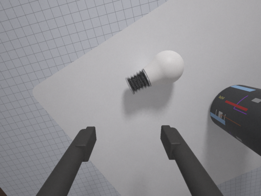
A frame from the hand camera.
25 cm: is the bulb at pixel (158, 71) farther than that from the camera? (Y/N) N.
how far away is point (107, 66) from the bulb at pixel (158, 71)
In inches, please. Roughly 2.9 in in a straight line.
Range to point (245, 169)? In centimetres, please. It's 24.5 cm away.
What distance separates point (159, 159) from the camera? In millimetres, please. Its depth is about 227 mm.
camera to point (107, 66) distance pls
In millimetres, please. Around 171 mm.
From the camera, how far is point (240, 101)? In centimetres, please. I'd say 15.2 cm.
